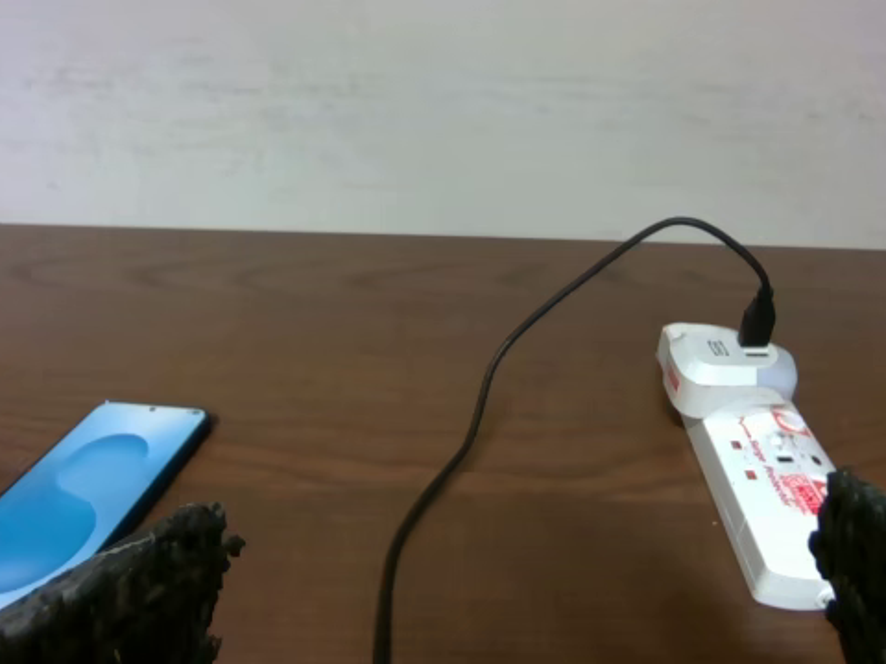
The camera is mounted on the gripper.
Input: Lateral shift needed to align the end effector with the phone?
Output: Left 21.2 cm
Input: how far is the phone in front of gripper along the direction its pointing
Output: Roughly 16.3 cm
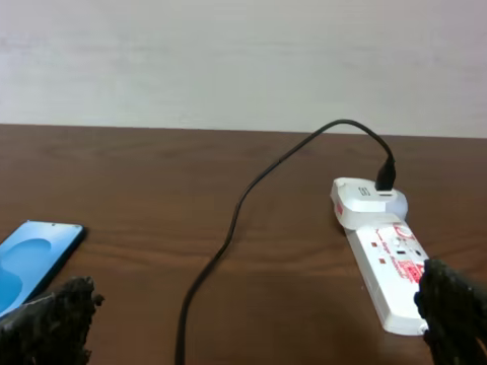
Input: Lateral shift needed to align the end effector with the phone?
Output: Left 21.1 cm
Input: how far is the phone in front of gripper along the direction its pointing
Output: Roughly 16.5 cm
